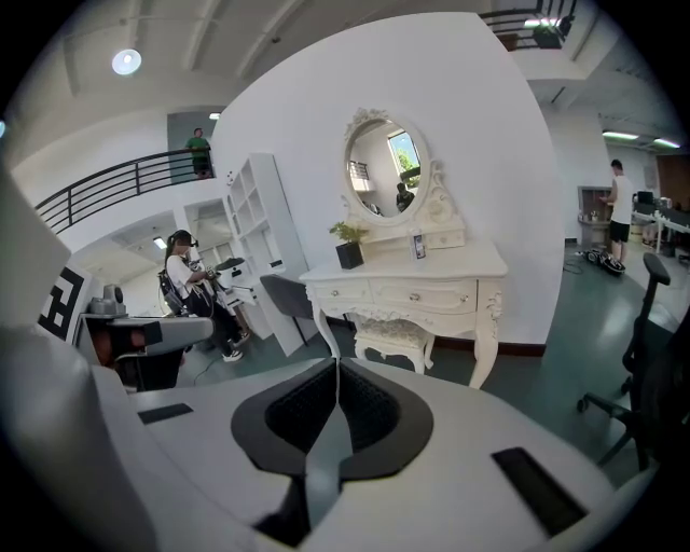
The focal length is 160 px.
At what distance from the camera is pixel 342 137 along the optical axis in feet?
2.862

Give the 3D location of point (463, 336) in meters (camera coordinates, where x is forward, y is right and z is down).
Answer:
(0.895, 0.793, 0.403)

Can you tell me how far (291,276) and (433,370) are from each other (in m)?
1.366

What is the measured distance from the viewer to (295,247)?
1532mm

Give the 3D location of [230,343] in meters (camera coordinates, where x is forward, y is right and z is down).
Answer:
(1.668, -1.349, 0.818)

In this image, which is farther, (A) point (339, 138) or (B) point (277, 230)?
(B) point (277, 230)

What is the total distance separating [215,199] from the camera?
2.654 metres

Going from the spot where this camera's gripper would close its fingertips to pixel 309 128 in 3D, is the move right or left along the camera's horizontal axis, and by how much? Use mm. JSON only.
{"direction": "left", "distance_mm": 236}

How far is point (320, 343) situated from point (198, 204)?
3.472 meters

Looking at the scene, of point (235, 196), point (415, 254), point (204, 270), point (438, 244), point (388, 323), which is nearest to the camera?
point (415, 254)

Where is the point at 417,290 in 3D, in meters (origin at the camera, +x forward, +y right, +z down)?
(0.531, 0.259, 0.051)

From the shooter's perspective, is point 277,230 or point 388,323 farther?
point 277,230

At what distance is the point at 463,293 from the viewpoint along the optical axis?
43.3cm

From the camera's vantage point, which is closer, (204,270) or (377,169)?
(377,169)

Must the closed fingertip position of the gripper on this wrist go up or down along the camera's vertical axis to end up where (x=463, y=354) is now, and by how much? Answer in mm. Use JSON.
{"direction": "down", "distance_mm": 470}

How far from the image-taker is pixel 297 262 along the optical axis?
5.060ft

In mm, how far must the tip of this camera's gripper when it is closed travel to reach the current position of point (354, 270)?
648

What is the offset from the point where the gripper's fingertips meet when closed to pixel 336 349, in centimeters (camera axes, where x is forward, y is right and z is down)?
(103.1, -3.1, 49.1)

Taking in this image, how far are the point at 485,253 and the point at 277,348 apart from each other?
185.9 centimetres

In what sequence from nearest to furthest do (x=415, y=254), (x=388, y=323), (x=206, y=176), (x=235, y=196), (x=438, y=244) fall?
(x=415, y=254), (x=438, y=244), (x=388, y=323), (x=235, y=196), (x=206, y=176)

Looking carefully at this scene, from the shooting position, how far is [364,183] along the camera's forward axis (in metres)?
0.939

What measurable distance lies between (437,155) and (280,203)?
4.299 feet

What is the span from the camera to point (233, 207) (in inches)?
67.05

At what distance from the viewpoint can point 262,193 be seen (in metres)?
1.286

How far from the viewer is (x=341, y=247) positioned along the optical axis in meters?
0.774

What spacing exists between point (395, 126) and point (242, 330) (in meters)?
2.711

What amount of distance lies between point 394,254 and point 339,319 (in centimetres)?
105.5
